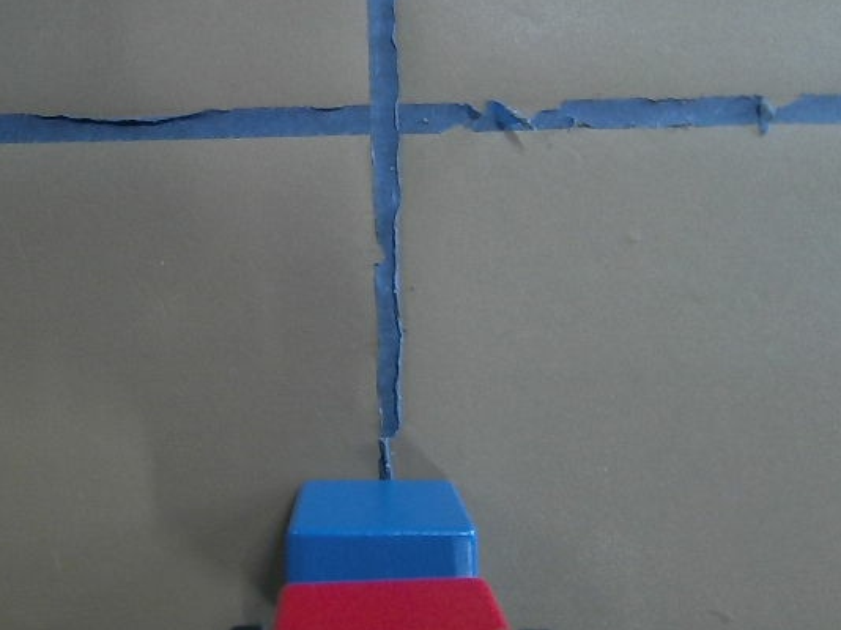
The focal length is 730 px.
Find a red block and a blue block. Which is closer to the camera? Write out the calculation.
Red block: at (408, 611), depth: about 16.1 cm
Blue block: at (356, 529), depth: about 19.4 cm
Comparison: 16.1 < 19.4
Closer to the camera: red block
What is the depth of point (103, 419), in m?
0.241
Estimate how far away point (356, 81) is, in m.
0.243
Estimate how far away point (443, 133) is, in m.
0.243
